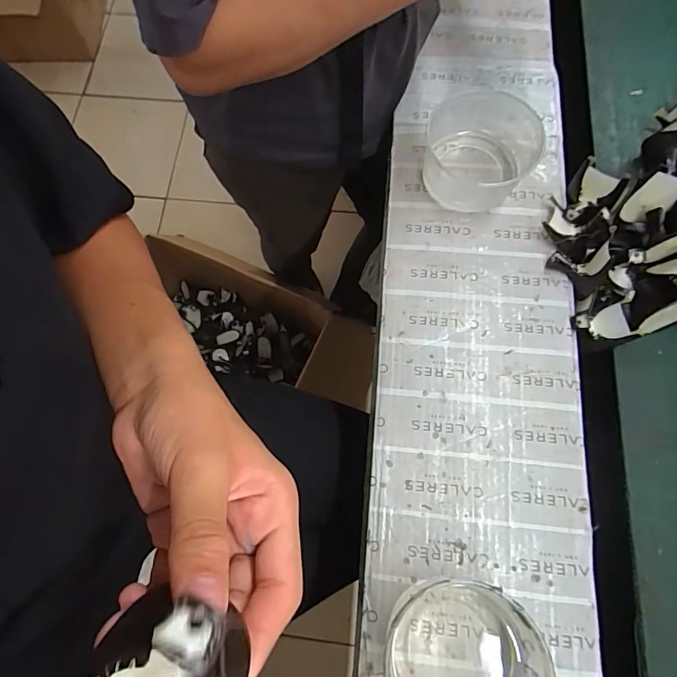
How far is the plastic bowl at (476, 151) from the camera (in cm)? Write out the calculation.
Edge pixels: (481, 88), (481, 213)
Physical span ~ 13.5 cm
Span in the image = 213 - 88 = 125 px
Focal length ~ 460 px
Depth = focal length * physical span / span in the image = 460 * 13.5 / 125 = 49.7 cm
